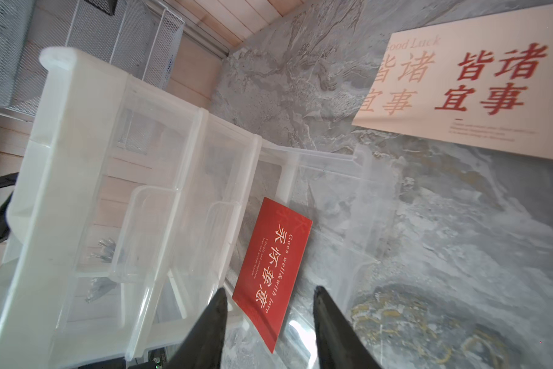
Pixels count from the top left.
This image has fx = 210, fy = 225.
Operator: If someone viewed this photo upside down, would the red postcard located at 273,271 look higher than the beige postcard located at 487,86 to them?
Robot: Yes
Operator: Which way does the red postcard located at 273,271 slide in the picture if it's pulled away from the beige postcard located at 487,86, left or right?
Robot: Left
Operator: To slide the beige postcard located at 487,86 away from the red postcard located at 273,271, which way do I push it, left or right, from the camera's view?
Robot: Right
